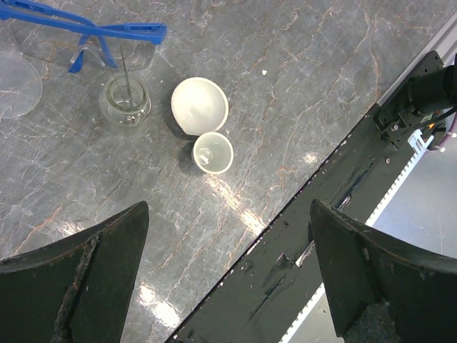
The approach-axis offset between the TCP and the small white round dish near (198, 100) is 7.3 inches.
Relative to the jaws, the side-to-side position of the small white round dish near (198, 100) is 1.4 inches to the left.
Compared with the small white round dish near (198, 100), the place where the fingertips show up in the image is lower.
